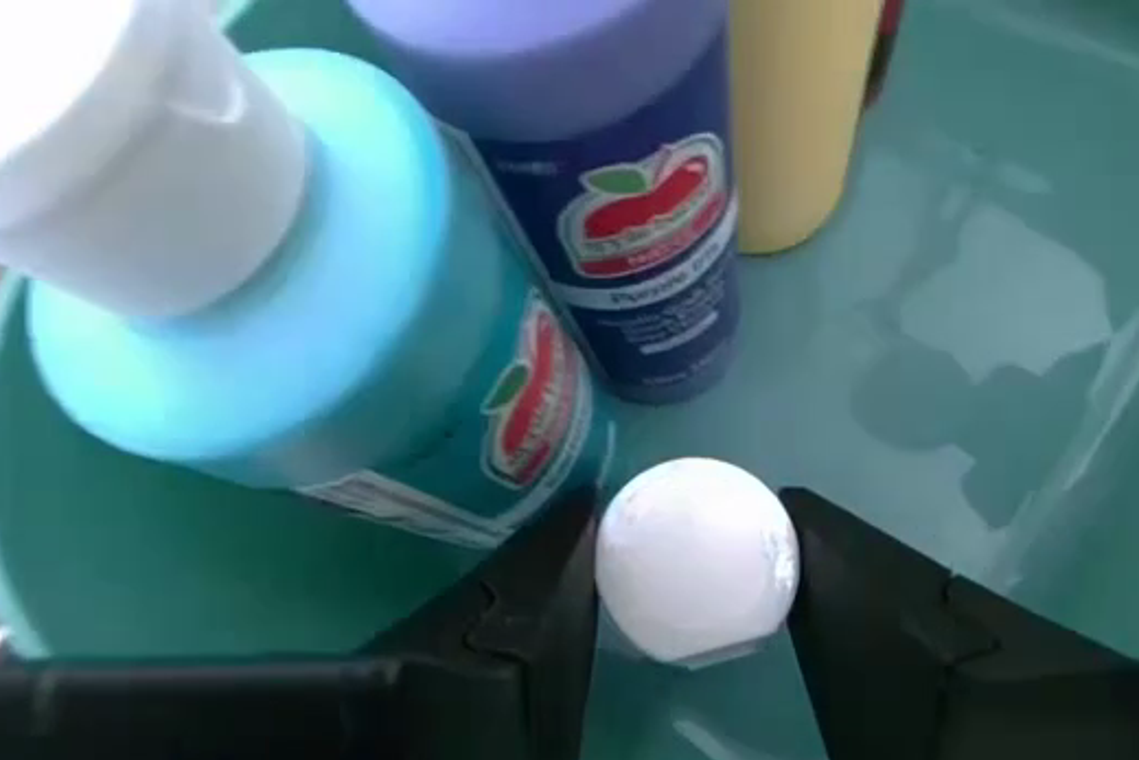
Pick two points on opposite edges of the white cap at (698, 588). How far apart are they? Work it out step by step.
Actual size ≈ 2.6 cm
Edge pixels: (698, 458), (698, 666)
Size in the image = 666 - 458 = 208 px
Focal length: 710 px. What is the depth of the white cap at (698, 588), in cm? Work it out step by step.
Depth = focal length × actual size / size in the image = 710 × 2.6 / 208 = 8.9 cm
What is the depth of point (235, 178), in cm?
6.1
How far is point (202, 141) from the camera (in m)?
0.06
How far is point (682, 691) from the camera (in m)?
0.18
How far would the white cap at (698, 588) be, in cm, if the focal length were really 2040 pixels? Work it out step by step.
Depth = focal length × actual size / size in the image = 2040 × 2.6 / 208 = 25.5 cm
